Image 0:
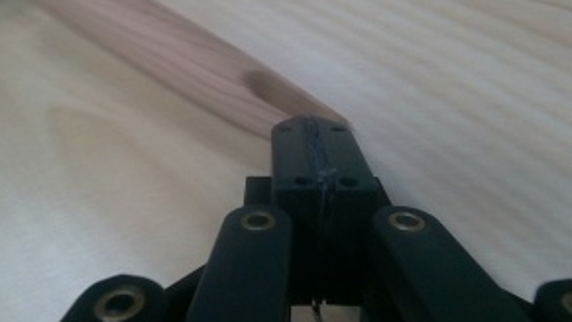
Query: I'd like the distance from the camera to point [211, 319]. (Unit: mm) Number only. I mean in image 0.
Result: 54
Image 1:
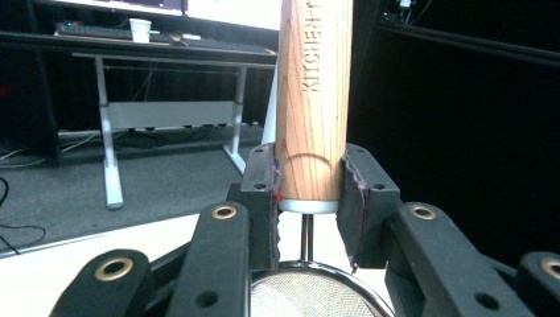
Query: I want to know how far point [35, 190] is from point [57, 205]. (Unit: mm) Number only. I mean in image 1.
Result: 168
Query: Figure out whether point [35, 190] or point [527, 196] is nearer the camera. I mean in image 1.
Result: point [527, 196]
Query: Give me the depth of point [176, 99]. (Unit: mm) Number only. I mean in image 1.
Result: 1844
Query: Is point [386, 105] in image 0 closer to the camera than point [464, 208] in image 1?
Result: yep
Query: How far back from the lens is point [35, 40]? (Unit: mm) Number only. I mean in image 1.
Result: 815
